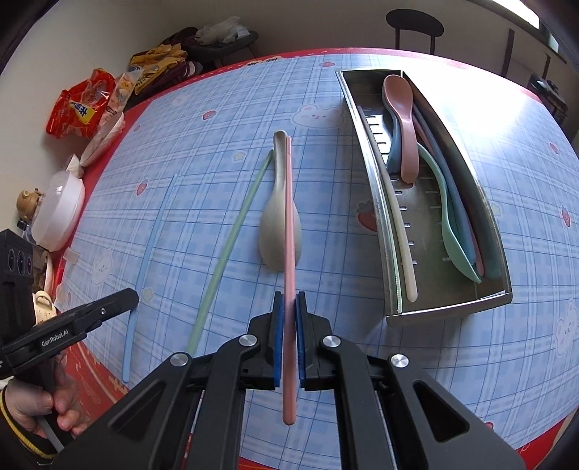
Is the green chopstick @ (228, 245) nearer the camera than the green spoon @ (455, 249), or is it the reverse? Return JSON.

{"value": "green spoon"}

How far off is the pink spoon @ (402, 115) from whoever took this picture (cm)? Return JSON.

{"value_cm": 18.1}

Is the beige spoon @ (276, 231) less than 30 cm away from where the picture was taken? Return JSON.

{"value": true}

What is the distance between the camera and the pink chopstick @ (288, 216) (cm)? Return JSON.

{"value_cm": 15.4}

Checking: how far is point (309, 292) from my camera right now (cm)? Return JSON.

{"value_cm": 16.8}

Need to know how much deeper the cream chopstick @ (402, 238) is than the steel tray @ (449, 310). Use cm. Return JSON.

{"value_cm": 5.8}

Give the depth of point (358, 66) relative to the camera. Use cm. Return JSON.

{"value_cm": 28.0}

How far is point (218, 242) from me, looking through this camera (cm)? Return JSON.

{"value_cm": 20.6}

